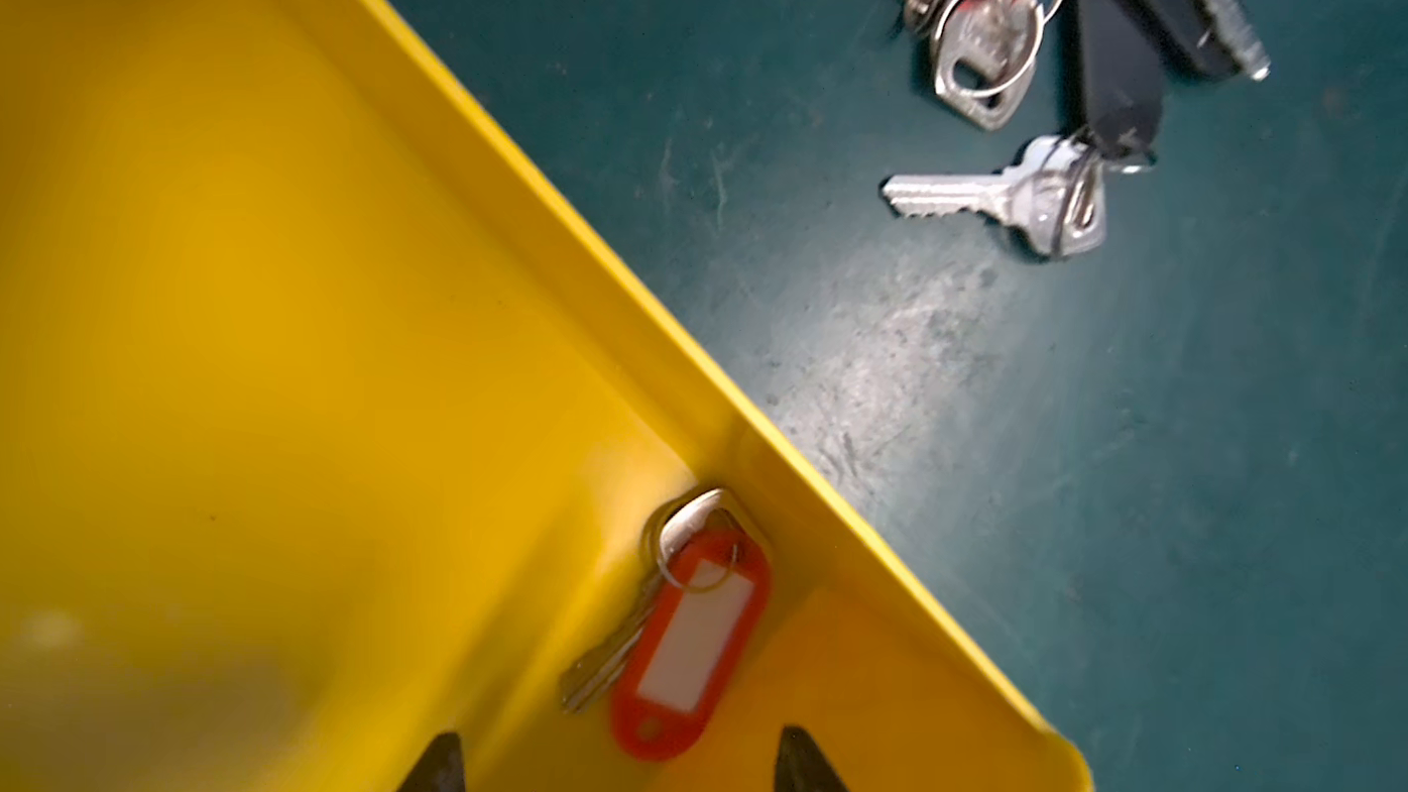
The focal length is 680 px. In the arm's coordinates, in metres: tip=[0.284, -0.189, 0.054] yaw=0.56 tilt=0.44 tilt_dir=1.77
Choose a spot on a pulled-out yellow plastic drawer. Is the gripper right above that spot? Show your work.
Pulled-out yellow plastic drawer: pixel (186, 420)
Going straight down, the gripper lands at: (587, 597)
Error right in the image ≈ -0.073 m
Error up in the image ≈ 0.036 m
Image right, in the arm's axes = (cos(yaw), sin(yaw)) = (cos(0.56), sin(0.56)) = (0.847, 0.531)
Image up, in the arm's axes = (-sin(yaw), cos(yaw)) = (-0.531, 0.847)
Move = error right × image right + error up × image up = -0.073 × (0.847, 0.531) + 0.036 × (-0.531, 0.847) = (-0.081, -0.008) m
New position = tip + move = (0.284, -0.189) + (-0.081, -0.008) = (0.203, -0.197) m
Length of the move = √((-0.081)² + (-0.008)²) = 0.081 m
Lined up (within 0.02 m)? 0.081 ≥ 0.02, so no
